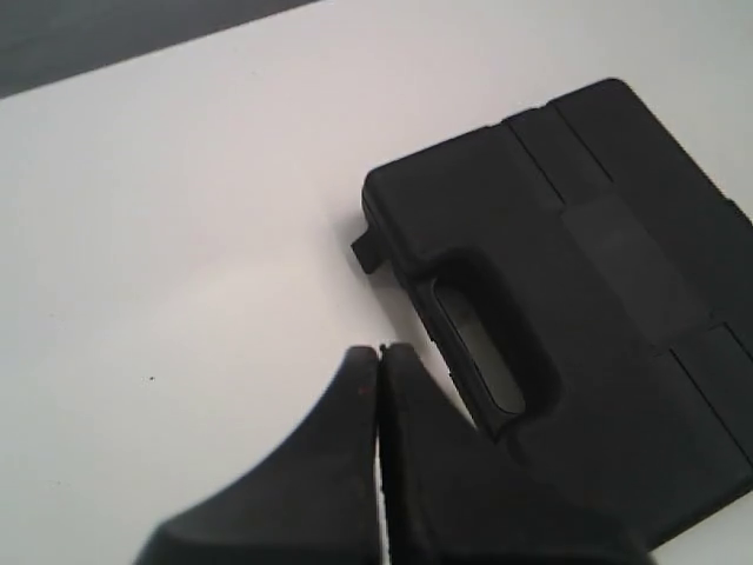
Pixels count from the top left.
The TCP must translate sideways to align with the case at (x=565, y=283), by 10.9 cm to the right.
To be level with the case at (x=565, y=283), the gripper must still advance 21.0 cm.
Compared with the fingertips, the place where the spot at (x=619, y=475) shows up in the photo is lower.
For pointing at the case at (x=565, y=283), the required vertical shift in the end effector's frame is down.
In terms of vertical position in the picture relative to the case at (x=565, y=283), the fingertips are further down.
